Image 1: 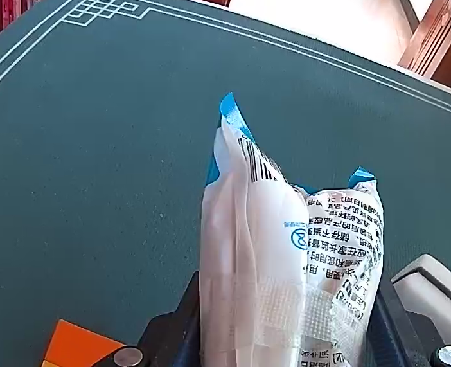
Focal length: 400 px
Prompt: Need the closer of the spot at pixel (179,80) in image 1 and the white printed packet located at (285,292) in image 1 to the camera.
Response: white printed packet located at (285,292) in image 1

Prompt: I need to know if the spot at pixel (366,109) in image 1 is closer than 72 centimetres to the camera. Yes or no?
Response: yes

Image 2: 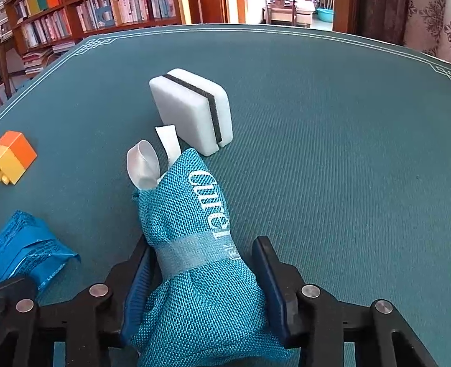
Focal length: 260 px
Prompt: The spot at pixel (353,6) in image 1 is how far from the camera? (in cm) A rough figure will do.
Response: 271

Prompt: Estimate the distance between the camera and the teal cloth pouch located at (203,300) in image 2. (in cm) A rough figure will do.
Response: 8

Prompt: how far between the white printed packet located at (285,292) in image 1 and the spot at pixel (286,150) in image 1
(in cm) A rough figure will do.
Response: 20

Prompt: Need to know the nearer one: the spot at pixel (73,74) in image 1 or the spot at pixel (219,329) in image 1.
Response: spot at pixel (219,329) in image 1

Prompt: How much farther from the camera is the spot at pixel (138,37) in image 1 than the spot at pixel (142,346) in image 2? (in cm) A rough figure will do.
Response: 25

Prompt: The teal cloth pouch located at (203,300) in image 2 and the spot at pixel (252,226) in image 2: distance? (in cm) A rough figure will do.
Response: 7

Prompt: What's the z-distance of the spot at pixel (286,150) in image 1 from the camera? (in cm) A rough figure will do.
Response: 28

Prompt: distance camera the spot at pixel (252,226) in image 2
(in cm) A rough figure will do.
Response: 14

